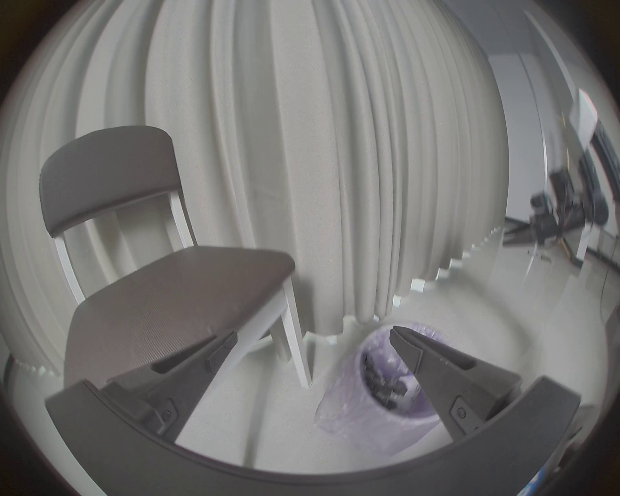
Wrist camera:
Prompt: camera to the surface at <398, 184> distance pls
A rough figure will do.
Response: Approximately 46 cm

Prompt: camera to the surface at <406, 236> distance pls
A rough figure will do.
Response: Approximately 63 cm

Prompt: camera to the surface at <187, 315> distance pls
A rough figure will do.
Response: Approximately 15 cm

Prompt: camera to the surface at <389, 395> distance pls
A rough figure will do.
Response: Approximately 25 cm

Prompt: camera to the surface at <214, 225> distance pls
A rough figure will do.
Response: Approximately 40 cm

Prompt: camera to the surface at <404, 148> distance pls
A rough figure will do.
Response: Approximately 51 cm

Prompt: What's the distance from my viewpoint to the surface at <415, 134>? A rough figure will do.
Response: Approximately 49 cm

